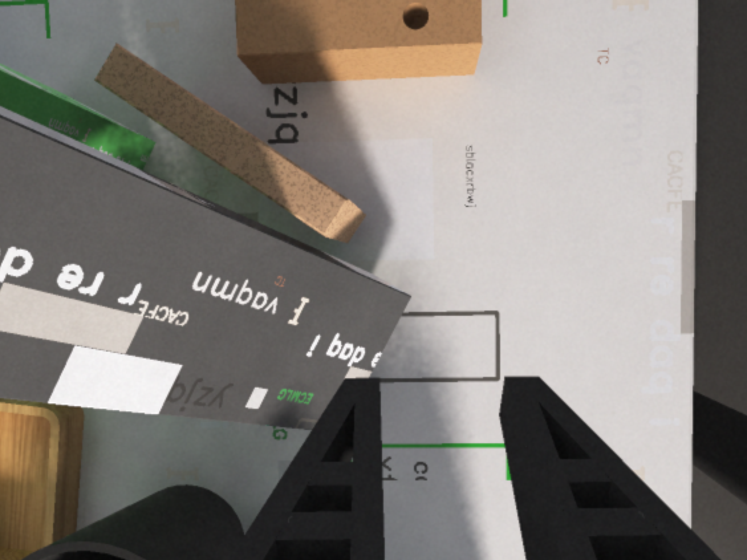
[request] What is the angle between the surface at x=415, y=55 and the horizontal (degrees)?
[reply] 90
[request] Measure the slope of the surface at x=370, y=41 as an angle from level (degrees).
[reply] 2
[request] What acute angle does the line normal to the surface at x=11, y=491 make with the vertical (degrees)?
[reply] 0
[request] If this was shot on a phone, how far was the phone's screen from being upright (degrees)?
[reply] 86
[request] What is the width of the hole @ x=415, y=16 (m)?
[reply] 0.01
